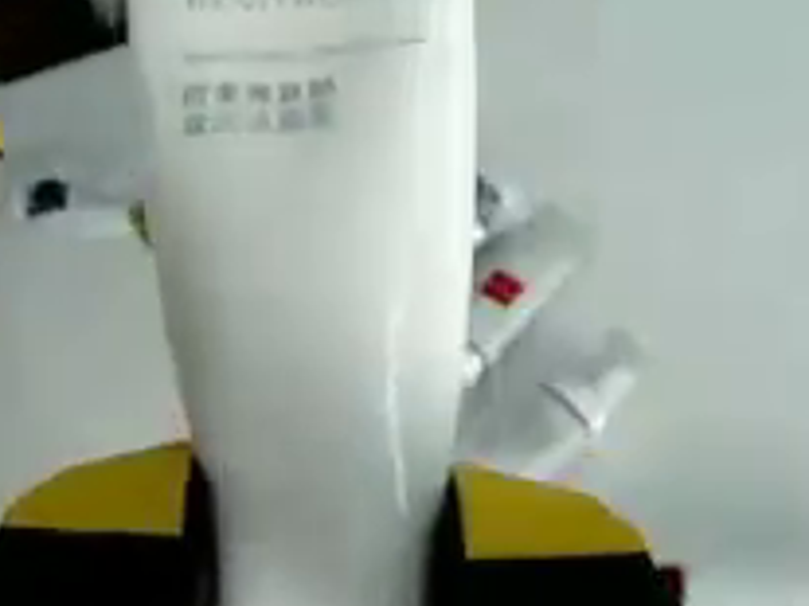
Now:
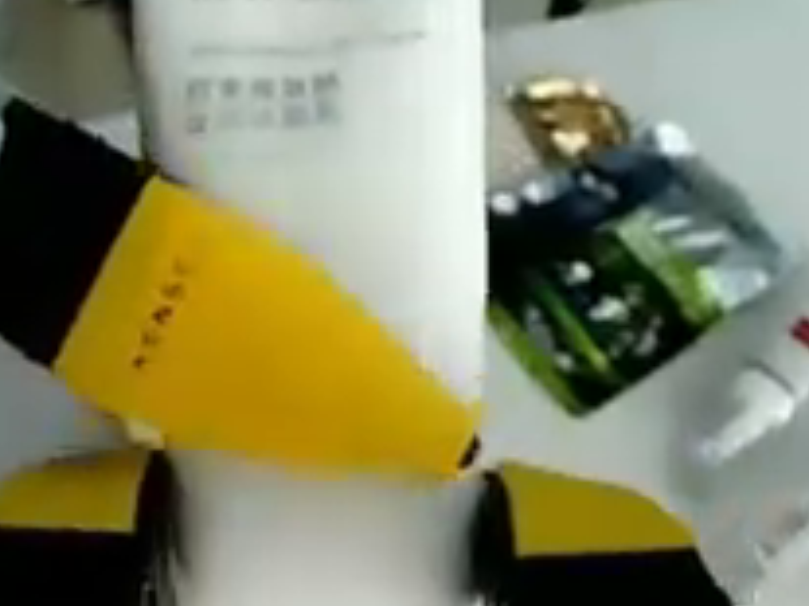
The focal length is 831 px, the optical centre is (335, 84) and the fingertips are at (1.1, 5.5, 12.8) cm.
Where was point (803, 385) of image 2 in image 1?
[491, 344]
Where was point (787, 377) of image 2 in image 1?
[476, 336]
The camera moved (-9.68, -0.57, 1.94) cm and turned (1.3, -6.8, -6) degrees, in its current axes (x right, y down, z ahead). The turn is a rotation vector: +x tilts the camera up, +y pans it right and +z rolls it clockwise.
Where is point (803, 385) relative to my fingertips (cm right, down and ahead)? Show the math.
Match in image 1: (491, 344)
Lens distortion: too large to triangulate
Depth: about 26.0 cm
Right of the camera: about 17.4 cm
Down from the camera: about 11.2 cm
Offset = (right, down, depth) - fingertips = (17.4, 11.2, 26.0) - (1.1, 5.5, 12.8) = (16.3, 5.7, 13.2) cm
Would closing now pinch that exact spot? no
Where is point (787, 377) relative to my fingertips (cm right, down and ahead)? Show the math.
Match in image 1: (476, 336)
Lens distortion: too large to triangulate
Depth: about 26.2 cm
Right of the camera: about 16.8 cm
Down from the camera: about 10.9 cm
Offset = (right, down, depth) - fingertips = (16.8, 10.9, 26.2) - (1.1, 5.5, 12.8) = (15.7, 5.4, 13.4) cm
Would closing now pinch that exact spot? no
